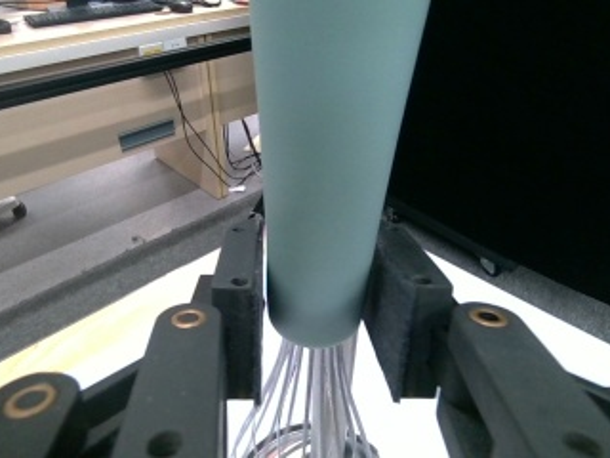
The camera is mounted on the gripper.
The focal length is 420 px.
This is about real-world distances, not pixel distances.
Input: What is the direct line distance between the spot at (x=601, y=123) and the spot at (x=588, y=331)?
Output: 66.3 centimeters
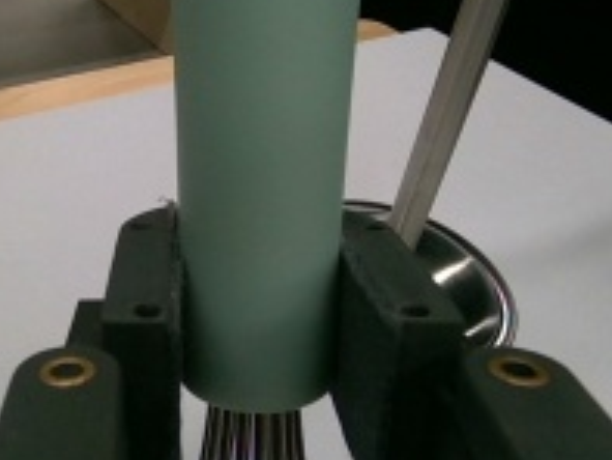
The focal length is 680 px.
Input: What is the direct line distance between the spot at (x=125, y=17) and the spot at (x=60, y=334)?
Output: 184.4 centimeters
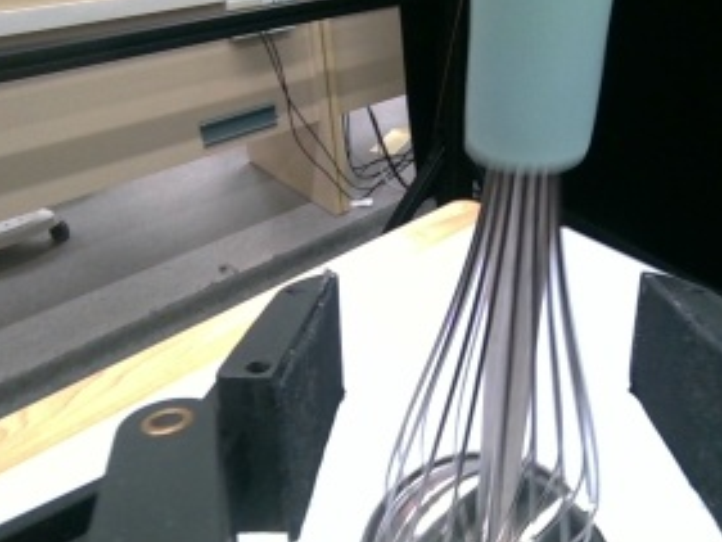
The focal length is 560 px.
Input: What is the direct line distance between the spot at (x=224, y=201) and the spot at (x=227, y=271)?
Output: 40.0 centimeters
